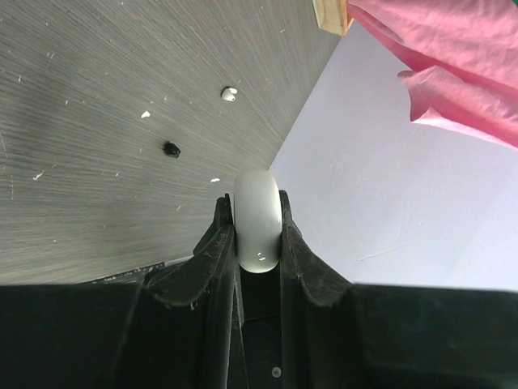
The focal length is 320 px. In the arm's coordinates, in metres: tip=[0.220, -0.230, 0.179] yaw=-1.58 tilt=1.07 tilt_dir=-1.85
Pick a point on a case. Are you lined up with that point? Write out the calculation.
Case: at (257, 218)
Going straight down, the gripper lands at: (11, 97)
Offset right in the image ≈ 0.000 m
Offset up in the image ≈ 0.020 m, ignoring height (the point only appears below the landing spot because of the viewpoint)
Image right, in the arm's axes = (cos(yaw), sin(yaw)) = (cos(-1.58), sin(-1.58)) = (-0.009, -1.000)
Image up, in the arm's axes = (-sin(yaw), cos(yaw)) = (1.000, -0.009)
Move = offset right × image right + offset up × image up = 0.000 × (-0.009, -1.000) + 0.020 × (1.000, -0.009) = (0.020, 0.000) m
Goal = tip + move = (0.220, -0.230) + (0.020, 0.000) = (0.240, -0.230) m
Length of the move = √(0.020² + 0.000²) = 0.02000 m
Lined up (within 0.02 m)? 0.02000 ≥ 0.02, so no
